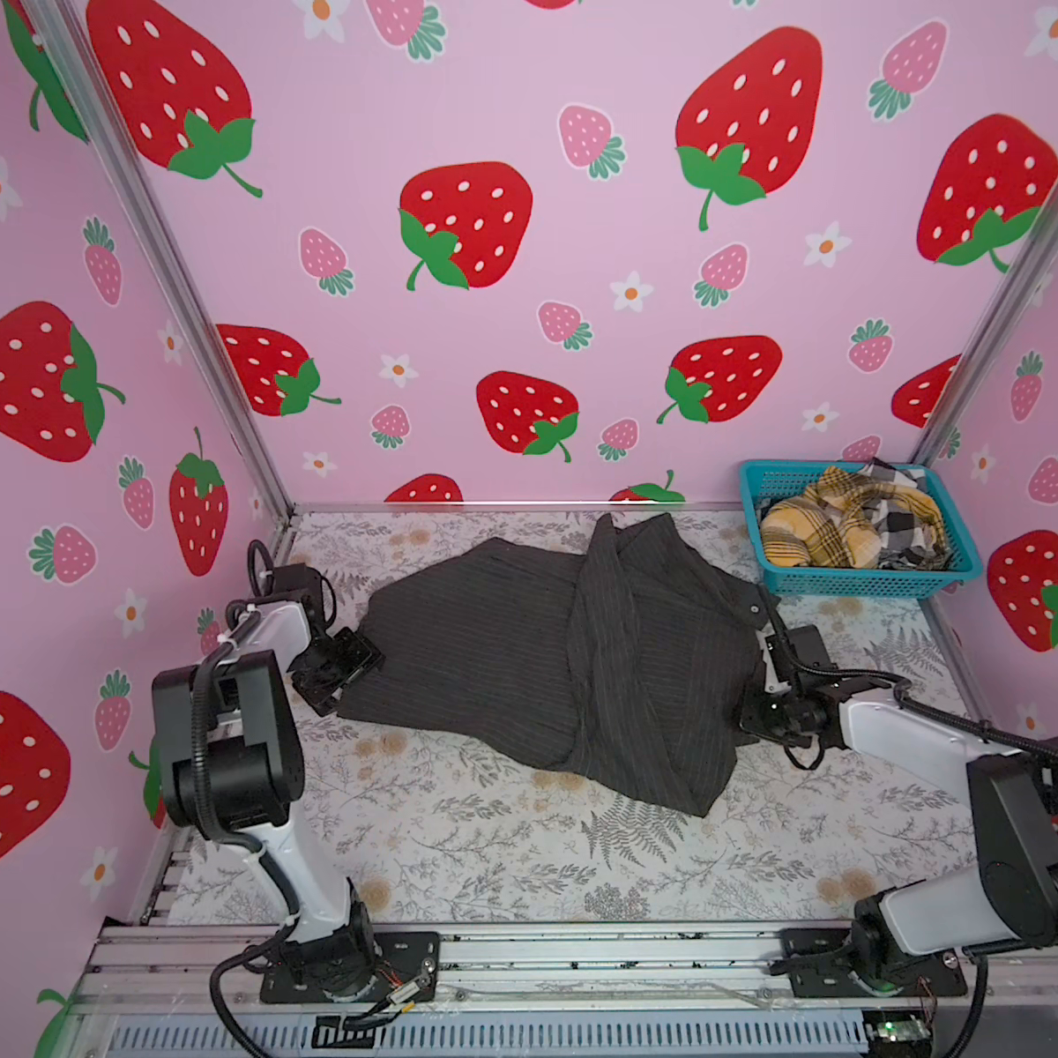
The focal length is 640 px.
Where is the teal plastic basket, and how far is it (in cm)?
(763, 480), 118.1 cm
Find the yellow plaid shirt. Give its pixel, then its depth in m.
(825, 525), 1.065 m
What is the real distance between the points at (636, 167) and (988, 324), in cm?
58.6
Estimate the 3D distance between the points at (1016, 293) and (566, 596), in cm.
79.6
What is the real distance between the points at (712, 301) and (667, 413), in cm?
20.5
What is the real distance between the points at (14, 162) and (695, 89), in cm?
73.9
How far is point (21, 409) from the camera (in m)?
0.66
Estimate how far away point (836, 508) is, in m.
1.12
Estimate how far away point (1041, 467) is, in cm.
90.1
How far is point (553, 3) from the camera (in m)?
0.71
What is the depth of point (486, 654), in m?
1.03
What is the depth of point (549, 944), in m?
0.78
